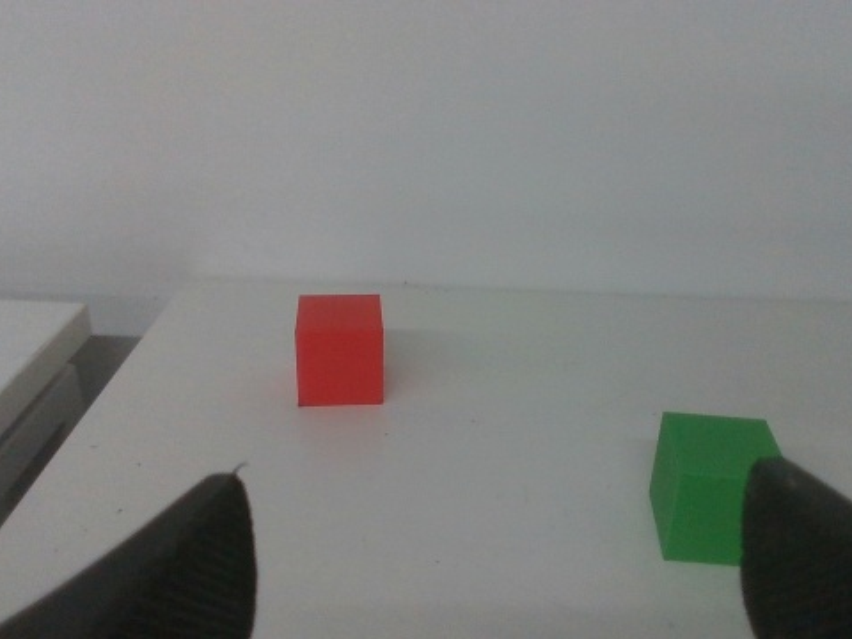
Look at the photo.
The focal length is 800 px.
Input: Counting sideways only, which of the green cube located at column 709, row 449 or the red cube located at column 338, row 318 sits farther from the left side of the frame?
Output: The green cube
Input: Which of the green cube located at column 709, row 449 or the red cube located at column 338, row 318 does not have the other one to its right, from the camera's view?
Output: The green cube
